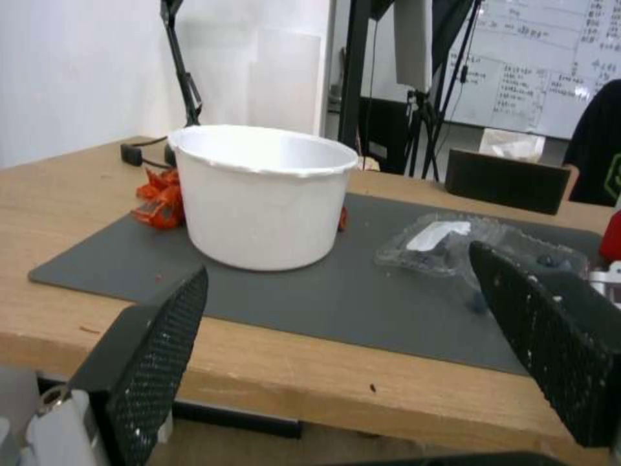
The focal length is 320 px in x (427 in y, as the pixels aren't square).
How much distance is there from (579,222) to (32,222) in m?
0.945

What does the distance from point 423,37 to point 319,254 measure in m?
1.105

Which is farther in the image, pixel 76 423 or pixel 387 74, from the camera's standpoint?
pixel 387 74

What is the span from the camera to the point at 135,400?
74 mm

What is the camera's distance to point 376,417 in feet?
0.718

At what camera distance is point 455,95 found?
7.936 feet

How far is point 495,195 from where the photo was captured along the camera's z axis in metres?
0.707

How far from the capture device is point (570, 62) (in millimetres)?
2291

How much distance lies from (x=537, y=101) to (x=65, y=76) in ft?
9.516

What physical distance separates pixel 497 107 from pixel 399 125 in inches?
29.17

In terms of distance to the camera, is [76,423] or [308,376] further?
[308,376]

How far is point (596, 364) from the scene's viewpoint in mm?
67

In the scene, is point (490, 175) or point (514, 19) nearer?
point (490, 175)

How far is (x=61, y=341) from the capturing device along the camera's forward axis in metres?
0.232

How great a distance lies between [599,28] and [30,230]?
3209 mm

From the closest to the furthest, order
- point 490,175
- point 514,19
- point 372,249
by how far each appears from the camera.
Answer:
point 372,249, point 490,175, point 514,19

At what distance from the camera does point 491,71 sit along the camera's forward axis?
2353mm

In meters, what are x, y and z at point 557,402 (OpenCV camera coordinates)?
(0.063, 0.032, 0.079)

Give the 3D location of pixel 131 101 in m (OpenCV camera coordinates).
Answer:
(-0.472, -0.266, 0.827)

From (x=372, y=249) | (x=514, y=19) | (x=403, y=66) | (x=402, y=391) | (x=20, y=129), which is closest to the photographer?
(x=402, y=391)

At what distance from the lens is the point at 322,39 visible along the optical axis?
0.758 metres

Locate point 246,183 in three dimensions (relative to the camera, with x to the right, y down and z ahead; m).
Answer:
(-0.059, -0.037, 0.295)

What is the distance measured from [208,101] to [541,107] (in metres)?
2.635
